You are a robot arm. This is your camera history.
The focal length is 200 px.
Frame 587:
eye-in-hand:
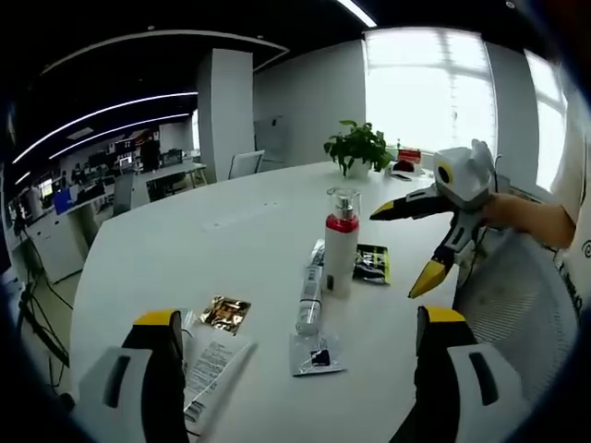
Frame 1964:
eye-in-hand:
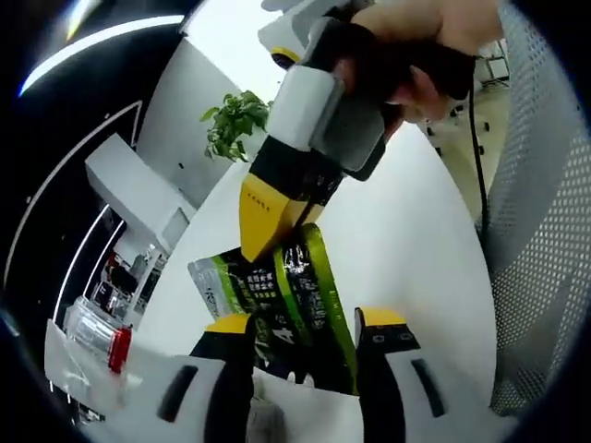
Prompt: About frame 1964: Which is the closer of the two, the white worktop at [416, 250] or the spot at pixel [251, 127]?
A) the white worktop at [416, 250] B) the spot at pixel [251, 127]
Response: A)

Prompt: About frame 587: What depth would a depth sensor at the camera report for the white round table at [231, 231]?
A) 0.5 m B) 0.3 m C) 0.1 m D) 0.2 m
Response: A)

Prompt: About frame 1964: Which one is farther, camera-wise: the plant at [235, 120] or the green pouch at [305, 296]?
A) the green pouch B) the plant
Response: B)

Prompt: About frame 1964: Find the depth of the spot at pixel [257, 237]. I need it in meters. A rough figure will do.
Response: 0.1 m.

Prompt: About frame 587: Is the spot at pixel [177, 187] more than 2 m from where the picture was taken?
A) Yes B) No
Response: A)

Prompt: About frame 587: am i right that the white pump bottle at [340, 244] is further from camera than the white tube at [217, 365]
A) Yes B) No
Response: A)

